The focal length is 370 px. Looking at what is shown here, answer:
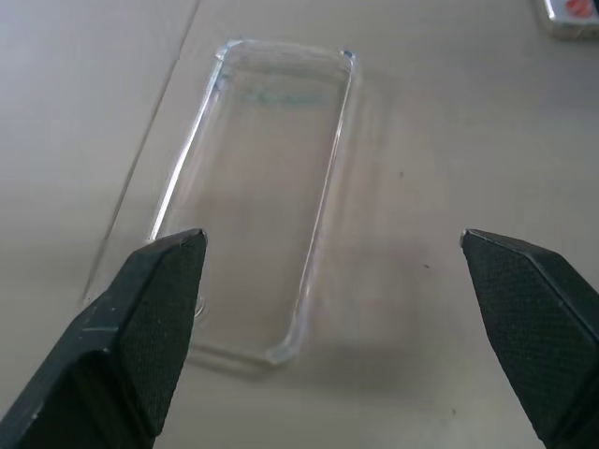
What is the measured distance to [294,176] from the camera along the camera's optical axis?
0.141 metres

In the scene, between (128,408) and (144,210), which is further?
(144,210)

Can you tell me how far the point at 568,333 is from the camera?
0.201 ft

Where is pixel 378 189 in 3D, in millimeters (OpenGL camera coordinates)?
(29, 14, -138)

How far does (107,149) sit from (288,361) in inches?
4.43

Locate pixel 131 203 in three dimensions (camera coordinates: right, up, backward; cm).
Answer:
(-6.5, 0.9, -14.2)

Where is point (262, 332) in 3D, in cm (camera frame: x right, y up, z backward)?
(-1.2, -3.4, -11.9)

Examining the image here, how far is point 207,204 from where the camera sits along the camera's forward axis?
141 millimetres

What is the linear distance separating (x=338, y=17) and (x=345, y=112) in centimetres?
5.1

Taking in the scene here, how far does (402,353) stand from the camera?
0.111m

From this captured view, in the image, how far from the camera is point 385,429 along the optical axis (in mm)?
100

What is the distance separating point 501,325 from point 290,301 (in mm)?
63

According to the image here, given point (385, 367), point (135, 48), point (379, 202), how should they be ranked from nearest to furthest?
point (385, 367) → point (379, 202) → point (135, 48)

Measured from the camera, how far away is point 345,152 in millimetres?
145

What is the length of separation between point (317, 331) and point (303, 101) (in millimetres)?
93

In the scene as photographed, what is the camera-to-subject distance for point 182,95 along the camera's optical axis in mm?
161

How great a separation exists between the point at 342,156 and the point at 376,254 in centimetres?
4.2

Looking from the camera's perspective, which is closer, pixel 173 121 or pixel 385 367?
pixel 385 367

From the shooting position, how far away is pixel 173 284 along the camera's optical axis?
7.6cm

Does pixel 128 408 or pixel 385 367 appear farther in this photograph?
pixel 385 367

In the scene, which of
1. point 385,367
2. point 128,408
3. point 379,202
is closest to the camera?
point 128,408

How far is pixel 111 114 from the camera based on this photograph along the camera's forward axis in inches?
6.25
